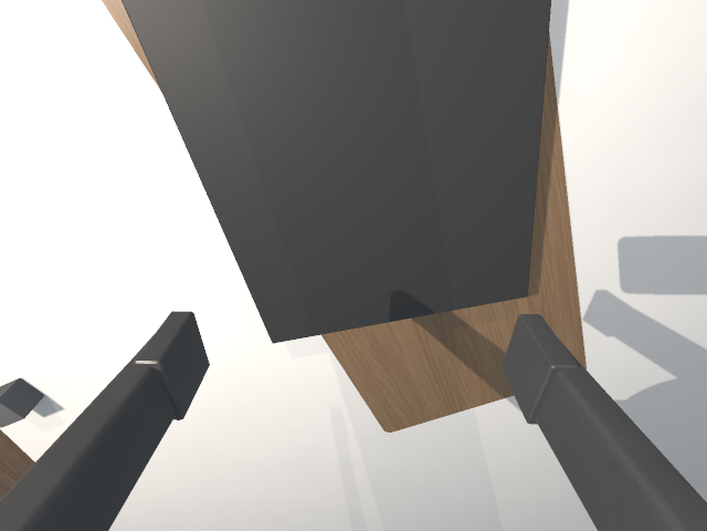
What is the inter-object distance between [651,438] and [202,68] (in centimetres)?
55.3

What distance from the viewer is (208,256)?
24.3 cm

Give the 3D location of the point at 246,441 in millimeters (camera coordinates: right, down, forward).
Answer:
(-113, 186, 356)

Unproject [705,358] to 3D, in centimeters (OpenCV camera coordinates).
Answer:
(33.5, 8.9, 32.1)

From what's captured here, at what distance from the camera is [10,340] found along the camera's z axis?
0.899ft

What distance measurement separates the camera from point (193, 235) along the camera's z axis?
23.4 centimetres

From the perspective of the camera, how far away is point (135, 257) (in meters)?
0.24

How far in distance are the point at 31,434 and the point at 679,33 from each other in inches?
23.59

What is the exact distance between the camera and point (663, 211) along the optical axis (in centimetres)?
24.0

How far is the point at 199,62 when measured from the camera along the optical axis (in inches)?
6.28

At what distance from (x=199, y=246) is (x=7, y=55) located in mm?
136

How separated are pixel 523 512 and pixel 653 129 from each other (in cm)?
49.6

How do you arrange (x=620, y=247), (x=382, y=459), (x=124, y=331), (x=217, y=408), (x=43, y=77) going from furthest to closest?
(x=382, y=459) → (x=217, y=408) → (x=124, y=331) → (x=620, y=247) → (x=43, y=77)

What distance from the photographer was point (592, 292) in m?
0.28

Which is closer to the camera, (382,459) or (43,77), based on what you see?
(43,77)

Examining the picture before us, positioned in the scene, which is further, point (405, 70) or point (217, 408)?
point (217, 408)

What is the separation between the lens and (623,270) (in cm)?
26.5

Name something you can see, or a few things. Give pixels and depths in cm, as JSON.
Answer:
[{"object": "block", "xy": [17, 401], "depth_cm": 28.6}, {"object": "box", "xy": [360, 147], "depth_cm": 18.2}]
